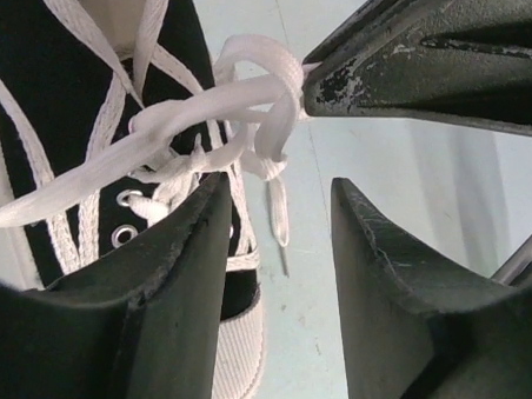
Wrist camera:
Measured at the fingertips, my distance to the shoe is 58 millimeters.
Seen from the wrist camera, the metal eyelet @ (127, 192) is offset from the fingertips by 49 millimeters left.
